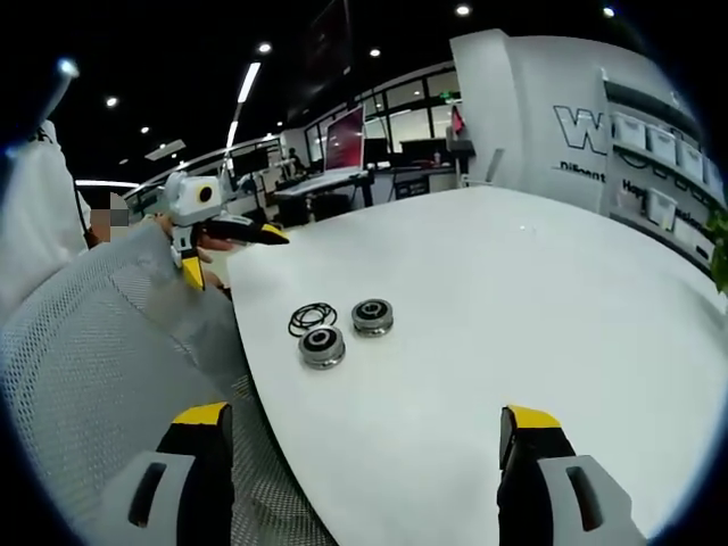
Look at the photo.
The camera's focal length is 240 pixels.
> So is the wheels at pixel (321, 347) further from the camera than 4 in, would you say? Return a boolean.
True
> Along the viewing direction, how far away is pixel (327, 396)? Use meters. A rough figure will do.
0.17 m.
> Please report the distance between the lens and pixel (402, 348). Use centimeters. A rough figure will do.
20 cm.
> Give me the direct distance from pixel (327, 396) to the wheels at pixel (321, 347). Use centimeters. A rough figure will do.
4 cm.
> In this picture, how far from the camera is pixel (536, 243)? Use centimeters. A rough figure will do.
34 cm.
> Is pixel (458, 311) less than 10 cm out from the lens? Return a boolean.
False
